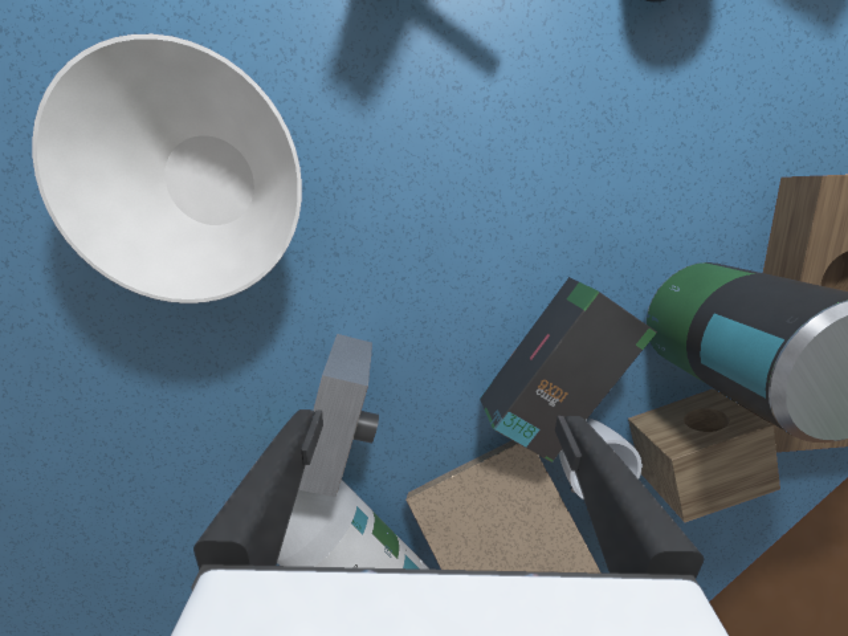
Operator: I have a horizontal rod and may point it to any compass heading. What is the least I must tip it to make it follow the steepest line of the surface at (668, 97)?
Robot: 0 deg
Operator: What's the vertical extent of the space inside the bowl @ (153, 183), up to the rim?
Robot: 5 cm
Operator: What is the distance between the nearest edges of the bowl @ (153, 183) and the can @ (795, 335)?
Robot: 23 cm
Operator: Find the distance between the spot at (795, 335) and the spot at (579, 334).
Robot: 10 cm
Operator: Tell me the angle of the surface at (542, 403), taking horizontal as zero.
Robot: 0 deg
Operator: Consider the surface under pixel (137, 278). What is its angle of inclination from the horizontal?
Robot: 56 deg
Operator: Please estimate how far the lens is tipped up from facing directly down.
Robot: 17 deg
